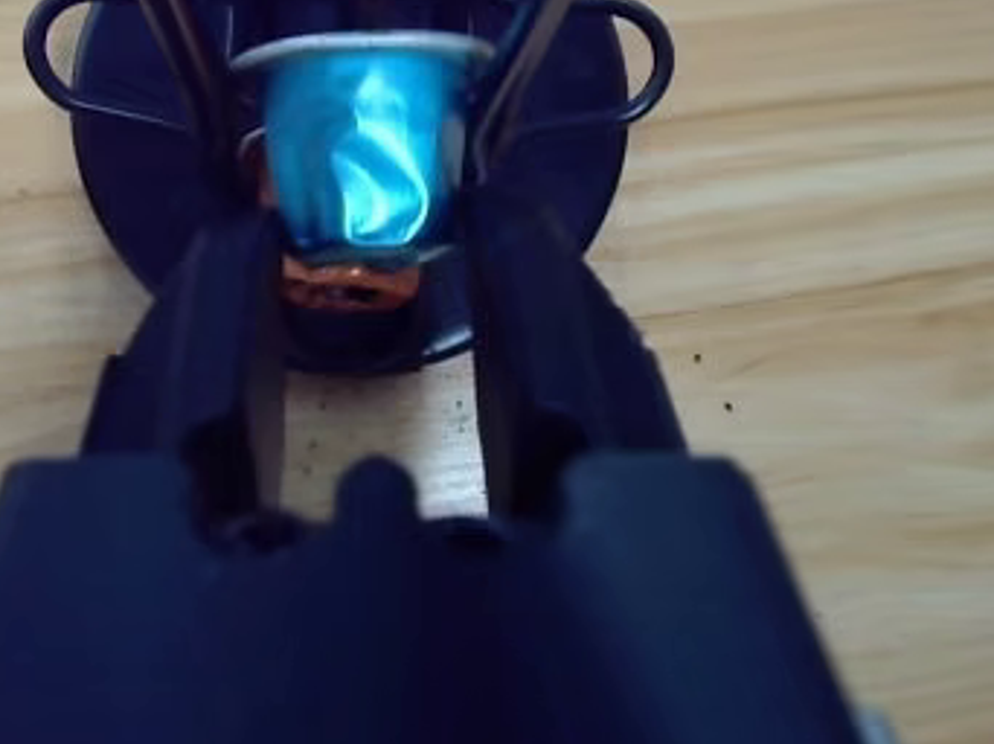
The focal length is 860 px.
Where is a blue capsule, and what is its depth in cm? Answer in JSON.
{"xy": [356, 143], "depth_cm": 10.2}
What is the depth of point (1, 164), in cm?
17.4
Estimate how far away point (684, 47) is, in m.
0.185
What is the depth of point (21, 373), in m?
0.166
